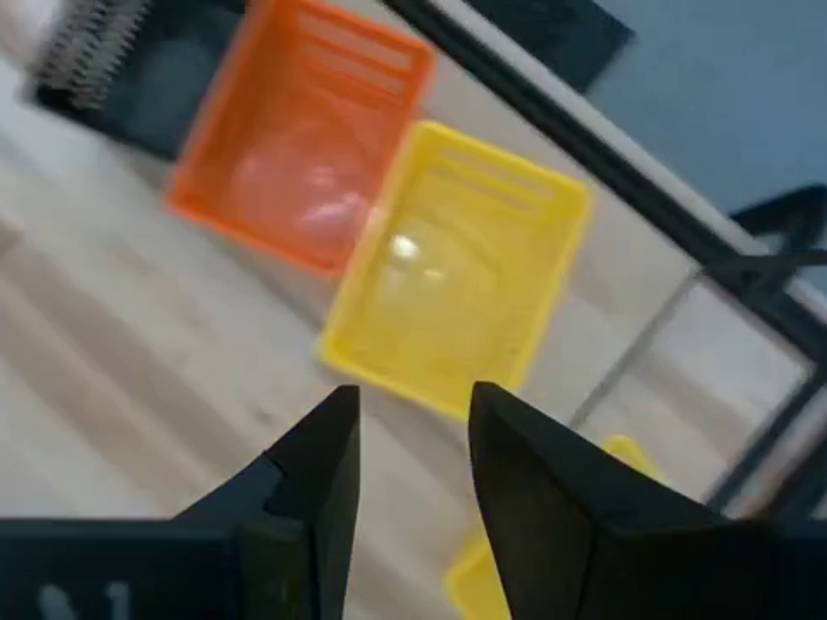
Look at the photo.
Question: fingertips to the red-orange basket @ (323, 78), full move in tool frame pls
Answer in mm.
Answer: left: 38mm / up: 72mm / forward: 321mm

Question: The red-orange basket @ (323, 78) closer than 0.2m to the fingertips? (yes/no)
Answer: no

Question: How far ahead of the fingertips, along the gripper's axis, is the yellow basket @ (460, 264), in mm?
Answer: 271mm

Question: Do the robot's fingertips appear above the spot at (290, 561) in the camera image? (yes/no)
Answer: yes

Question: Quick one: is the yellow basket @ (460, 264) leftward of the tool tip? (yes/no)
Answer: no

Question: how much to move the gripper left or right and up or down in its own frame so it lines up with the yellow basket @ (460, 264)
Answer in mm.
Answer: right: 56mm / down: 47mm

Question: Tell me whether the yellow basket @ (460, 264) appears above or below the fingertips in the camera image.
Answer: above

